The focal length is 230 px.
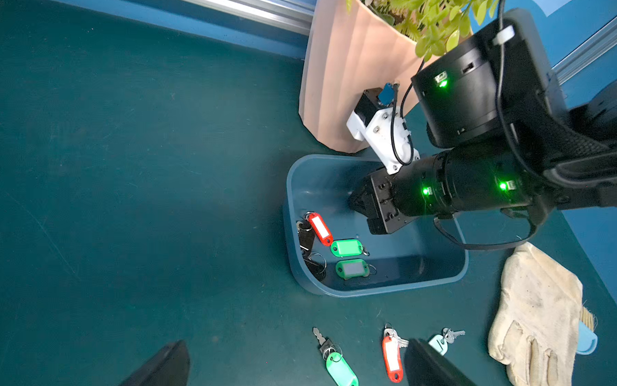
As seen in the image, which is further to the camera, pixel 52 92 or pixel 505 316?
pixel 505 316

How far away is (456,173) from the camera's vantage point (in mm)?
189

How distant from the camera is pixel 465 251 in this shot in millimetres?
309

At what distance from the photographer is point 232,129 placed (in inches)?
13.09

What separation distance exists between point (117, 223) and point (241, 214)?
0.128m

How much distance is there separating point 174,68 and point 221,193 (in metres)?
0.204

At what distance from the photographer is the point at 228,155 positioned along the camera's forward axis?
0.312 m

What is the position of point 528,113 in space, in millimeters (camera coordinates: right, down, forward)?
(125, -42, 140)

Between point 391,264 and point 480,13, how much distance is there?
0.278 metres

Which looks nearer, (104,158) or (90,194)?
(90,194)

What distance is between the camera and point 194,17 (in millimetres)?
373

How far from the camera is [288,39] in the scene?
424 millimetres

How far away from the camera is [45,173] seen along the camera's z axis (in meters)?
0.229

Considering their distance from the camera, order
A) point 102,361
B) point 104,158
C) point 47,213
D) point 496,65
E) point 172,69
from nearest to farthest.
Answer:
point 496,65, point 102,361, point 47,213, point 104,158, point 172,69

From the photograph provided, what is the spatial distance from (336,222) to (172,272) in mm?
208

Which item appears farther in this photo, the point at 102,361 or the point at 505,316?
the point at 505,316

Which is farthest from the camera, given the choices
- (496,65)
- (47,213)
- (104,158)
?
(104,158)

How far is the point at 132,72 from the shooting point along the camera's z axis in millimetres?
317

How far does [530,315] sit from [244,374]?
44.5cm

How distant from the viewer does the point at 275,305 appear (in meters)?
0.254

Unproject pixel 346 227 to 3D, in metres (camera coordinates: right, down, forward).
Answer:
(0.053, 0.048, 0.329)

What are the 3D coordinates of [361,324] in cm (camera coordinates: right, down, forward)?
(6.4, 15.3, 28.0)

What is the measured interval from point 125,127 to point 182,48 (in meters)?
0.164
